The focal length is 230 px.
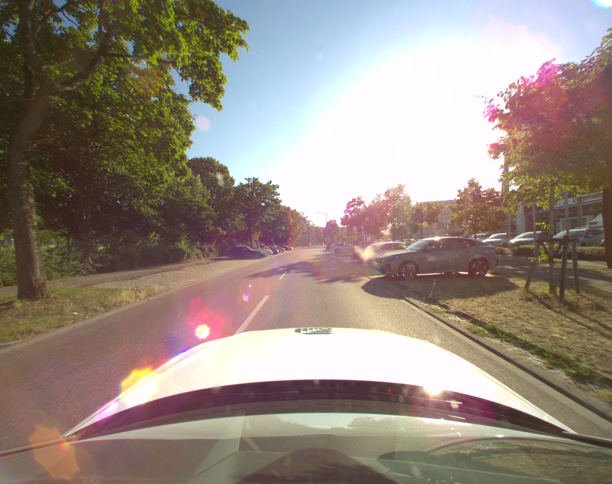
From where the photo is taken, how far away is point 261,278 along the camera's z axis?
10.5m

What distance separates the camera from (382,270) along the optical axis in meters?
9.21

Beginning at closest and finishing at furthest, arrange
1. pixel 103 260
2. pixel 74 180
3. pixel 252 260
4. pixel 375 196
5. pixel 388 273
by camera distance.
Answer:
1. pixel 388 273
2. pixel 103 260
3. pixel 74 180
4. pixel 252 260
5. pixel 375 196

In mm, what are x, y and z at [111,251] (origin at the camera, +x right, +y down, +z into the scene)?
(-13161, 712, 15157)

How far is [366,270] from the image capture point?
1198 cm

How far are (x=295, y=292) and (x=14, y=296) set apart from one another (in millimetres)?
9057

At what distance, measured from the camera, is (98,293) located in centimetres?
753

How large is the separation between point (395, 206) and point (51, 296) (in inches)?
1178

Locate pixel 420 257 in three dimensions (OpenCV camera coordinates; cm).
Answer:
(375, 58, 778)

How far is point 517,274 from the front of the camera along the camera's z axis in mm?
8646

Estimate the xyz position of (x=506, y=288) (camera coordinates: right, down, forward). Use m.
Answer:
(5.49, 1.32, 6.40)

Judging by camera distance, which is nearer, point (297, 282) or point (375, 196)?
point (297, 282)

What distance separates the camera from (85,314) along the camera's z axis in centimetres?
551

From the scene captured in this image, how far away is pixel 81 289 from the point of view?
7852mm

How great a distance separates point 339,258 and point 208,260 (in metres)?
14.1

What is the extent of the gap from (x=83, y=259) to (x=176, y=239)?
10.3 metres

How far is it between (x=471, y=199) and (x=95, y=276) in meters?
27.5

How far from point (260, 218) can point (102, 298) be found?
2661cm

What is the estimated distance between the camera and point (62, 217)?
22495mm

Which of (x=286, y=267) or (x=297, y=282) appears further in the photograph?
(x=286, y=267)

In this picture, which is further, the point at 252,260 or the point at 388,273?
the point at 252,260

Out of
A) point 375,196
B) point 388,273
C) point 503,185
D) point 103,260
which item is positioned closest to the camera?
point 503,185

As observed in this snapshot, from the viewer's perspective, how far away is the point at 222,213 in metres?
34.6
